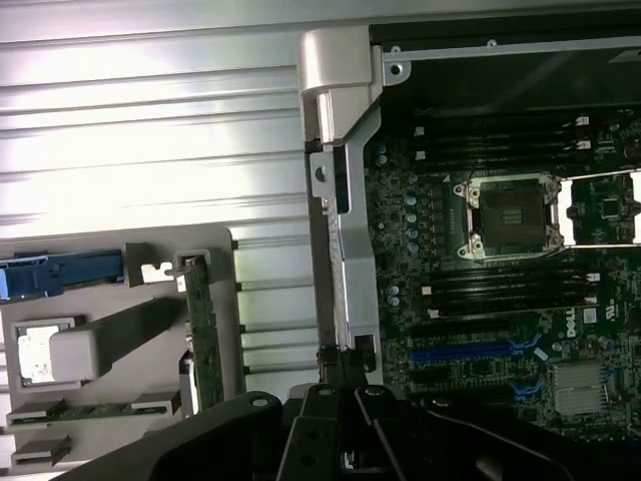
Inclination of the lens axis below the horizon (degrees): 89
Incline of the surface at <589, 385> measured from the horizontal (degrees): 5
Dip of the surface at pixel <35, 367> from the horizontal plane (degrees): 3
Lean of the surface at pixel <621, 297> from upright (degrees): 89
